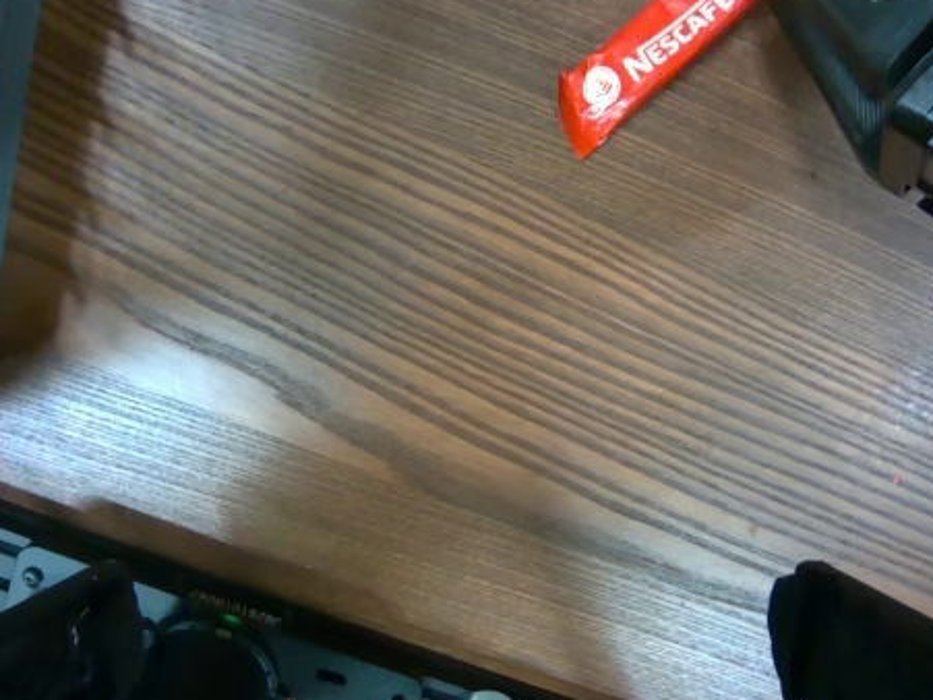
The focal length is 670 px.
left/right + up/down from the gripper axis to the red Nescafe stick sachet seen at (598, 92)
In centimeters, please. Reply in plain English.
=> The sideways and vertical offset from the gripper's axis to the red Nescafe stick sachet seen at (598, 92) is 5.4 cm to the right and 5.0 cm up.
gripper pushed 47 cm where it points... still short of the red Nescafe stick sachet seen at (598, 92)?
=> No
